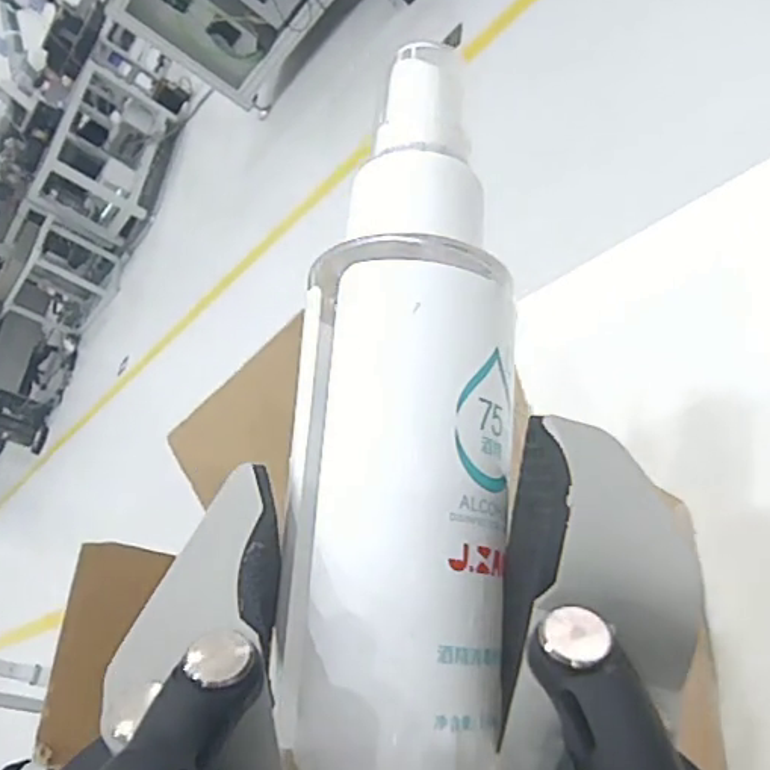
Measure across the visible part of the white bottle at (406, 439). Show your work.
Actual size ≈ 3.5 cm
Opposite edges: (294, 434), (512, 445)
Size in pixels = √((512 − 294)² + (445 − 434)²) = 218 px
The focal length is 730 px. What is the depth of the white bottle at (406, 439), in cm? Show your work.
Distance from the camera = focal length × actual size ÷ size in pixels = 730 × 3.5 ÷ 218 = 11.7 cm
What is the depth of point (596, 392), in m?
0.562
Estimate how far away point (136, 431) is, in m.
3.634
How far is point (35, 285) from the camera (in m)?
5.710
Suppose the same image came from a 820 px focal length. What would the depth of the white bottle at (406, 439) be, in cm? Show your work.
Distance from the camera = focal length × actual size ÷ size in pixels = 820 × 3.5 ÷ 218 = 13.2 cm
